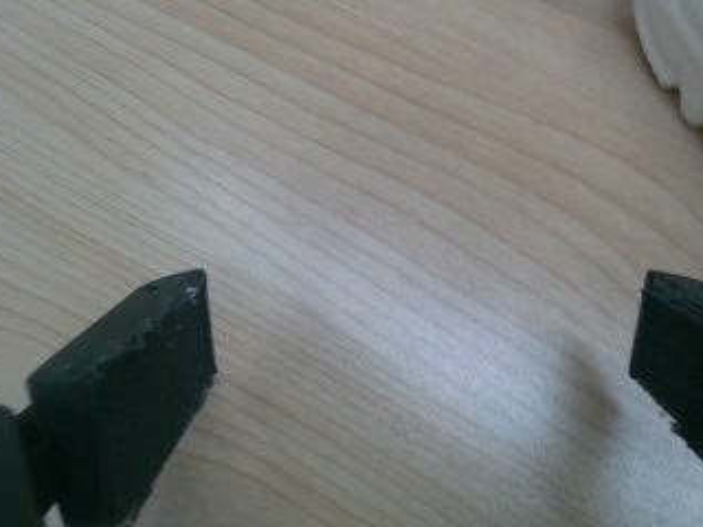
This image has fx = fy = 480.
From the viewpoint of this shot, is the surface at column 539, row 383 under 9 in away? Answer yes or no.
yes
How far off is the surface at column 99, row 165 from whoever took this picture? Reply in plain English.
The surface at column 99, row 165 has a depth from the camera of 14.3 cm.
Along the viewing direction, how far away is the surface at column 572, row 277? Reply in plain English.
The surface at column 572, row 277 lies at roughly 11.8 cm from the camera.
